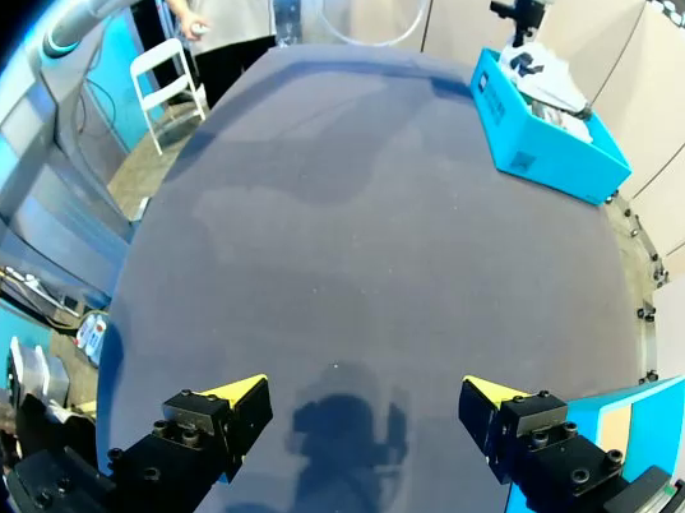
| the point at (x=561, y=374) z-depth | 26.1 centimetres |
| the shoebox at (x=546, y=142) vs the point at (x=309, y=102) nearer | The shoebox at (x=546, y=142) |
| the point at (x=454, y=158) observed depth | 43.5 centimetres |
| farther from camera (the point at (x=218, y=146) vs the point at (x=197, y=223)) | The point at (x=218, y=146) |
| depth to the point at (x=552, y=172) | 38.1 centimetres |
